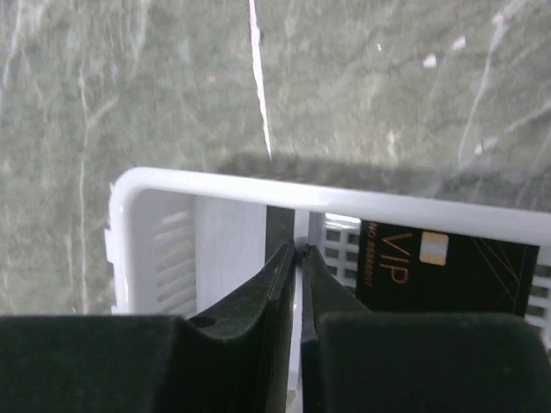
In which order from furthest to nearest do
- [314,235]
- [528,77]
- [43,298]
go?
1. [43,298]
2. [314,235]
3. [528,77]

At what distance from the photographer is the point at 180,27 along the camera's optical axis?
17.4cm

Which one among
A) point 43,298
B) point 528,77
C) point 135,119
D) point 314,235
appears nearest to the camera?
point 528,77

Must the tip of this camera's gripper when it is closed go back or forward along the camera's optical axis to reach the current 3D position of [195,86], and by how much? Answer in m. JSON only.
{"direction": "forward", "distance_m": 0.027}

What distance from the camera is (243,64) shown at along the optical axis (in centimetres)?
16.2

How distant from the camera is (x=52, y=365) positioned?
0.107 ft

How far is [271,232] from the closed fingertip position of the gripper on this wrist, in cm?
1.9

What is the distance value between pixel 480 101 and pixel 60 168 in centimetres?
22.6

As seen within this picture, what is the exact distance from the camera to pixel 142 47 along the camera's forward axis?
186 millimetres

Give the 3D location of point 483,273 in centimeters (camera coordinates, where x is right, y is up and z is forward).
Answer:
(6.9, -2.2, 11.8)

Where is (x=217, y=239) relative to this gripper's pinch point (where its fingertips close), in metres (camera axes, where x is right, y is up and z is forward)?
(-0.036, 0.003, 0.026)

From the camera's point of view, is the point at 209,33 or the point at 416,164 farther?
the point at 209,33

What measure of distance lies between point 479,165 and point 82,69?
0.661 feet

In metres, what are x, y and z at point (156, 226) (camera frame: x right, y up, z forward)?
(-0.047, -0.008, 0.154)

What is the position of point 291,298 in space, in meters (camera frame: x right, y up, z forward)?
(0.004, -0.022, 0.089)

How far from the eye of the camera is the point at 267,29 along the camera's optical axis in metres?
0.154

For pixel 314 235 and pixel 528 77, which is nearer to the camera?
pixel 528 77

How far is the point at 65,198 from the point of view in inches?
9.27

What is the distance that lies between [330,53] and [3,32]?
0.202 metres

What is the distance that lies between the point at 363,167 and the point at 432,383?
0.124 m

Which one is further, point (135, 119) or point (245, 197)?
point (135, 119)

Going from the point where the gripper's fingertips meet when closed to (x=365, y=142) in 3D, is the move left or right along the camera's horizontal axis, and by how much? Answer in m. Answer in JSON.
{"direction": "right", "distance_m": 0.026}

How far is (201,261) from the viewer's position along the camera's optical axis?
0.182 m

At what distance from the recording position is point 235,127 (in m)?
0.171

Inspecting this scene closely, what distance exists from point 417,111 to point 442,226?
5.6 centimetres

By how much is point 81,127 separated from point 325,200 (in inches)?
6.65

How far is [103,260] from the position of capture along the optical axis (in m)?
0.231
